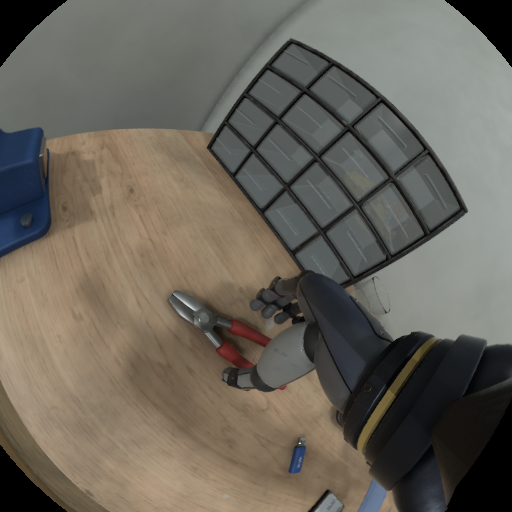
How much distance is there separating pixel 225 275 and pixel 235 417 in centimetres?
17.2

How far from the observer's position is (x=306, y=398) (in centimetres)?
21.0

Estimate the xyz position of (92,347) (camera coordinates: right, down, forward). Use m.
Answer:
(-0.144, 0.080, 0.111)

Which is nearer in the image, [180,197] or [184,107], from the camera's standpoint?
[180,197]

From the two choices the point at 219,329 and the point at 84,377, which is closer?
the point at 84,377

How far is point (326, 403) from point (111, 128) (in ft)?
2.583

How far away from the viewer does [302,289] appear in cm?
12.0

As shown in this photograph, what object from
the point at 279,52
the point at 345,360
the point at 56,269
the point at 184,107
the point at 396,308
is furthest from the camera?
the point at 184,107

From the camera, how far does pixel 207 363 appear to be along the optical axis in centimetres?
17.1

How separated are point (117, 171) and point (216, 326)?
25.5 centimetres

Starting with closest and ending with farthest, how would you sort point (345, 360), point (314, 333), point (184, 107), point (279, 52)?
point (345, 360) → point (314, 333) → point (279, 52) → point (184, 107)

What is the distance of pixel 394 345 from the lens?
0.181 ft

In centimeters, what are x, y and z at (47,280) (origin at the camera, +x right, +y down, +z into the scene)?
(-20.0, 2.3, 10.3)

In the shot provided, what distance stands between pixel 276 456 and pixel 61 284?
302mm

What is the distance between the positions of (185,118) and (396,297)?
842mm

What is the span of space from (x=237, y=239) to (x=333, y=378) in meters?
0.244

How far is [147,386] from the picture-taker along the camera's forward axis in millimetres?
124

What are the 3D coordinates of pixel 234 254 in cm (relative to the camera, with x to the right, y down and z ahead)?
(-3.0, -0.2, 26.8)

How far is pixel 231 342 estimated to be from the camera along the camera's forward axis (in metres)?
0.199

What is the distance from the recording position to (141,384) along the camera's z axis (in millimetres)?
122

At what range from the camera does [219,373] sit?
0.172 meters

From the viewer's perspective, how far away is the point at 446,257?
0.297 m

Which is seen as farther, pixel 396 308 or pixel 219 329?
pixel 396 308
